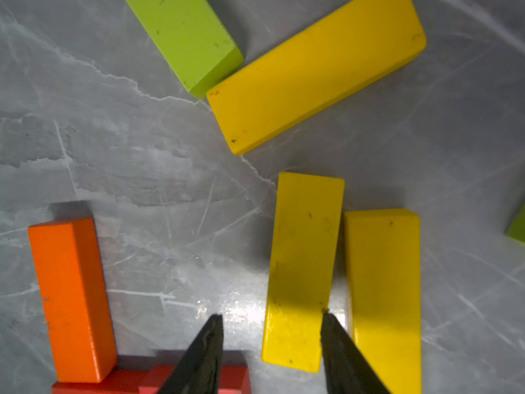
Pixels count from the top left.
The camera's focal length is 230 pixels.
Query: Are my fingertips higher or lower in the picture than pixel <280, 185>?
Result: Lower.
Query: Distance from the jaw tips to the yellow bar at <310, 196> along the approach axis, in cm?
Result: 3.1 centimetres.
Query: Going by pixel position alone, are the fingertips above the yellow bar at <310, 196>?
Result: Nope.
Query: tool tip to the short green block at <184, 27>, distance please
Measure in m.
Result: 0.129 metres.
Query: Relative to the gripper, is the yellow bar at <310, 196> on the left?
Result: Nope.
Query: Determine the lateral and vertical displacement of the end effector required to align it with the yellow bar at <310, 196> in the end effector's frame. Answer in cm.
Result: 2.0 centimetres right, 4.2 centimetres up.
